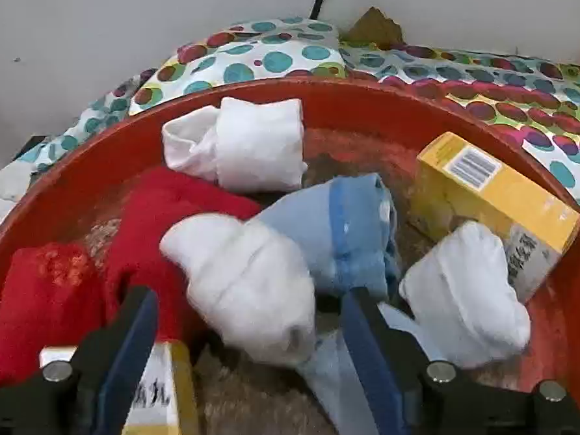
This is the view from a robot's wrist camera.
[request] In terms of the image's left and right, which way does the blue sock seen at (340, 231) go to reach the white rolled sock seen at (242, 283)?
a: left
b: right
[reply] a
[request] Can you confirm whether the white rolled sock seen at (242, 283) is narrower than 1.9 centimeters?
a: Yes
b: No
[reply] b
